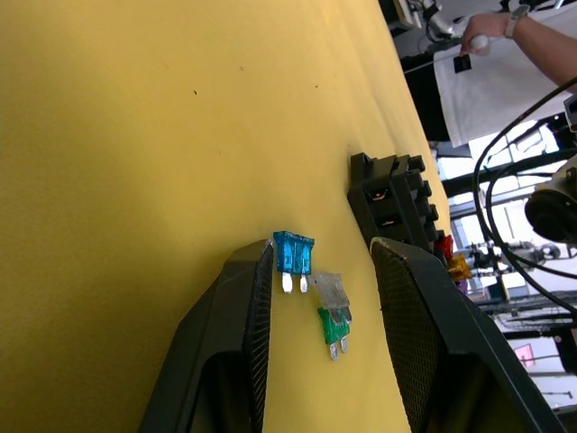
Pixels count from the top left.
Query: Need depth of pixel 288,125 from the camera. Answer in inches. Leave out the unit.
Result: 5.5
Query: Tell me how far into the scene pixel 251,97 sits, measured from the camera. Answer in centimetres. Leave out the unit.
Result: 12.1
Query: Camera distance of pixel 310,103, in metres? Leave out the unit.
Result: 0.166
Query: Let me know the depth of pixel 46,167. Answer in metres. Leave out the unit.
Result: 0.061
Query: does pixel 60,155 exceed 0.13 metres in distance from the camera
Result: No
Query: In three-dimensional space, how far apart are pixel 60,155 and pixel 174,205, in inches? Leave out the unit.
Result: 1.0
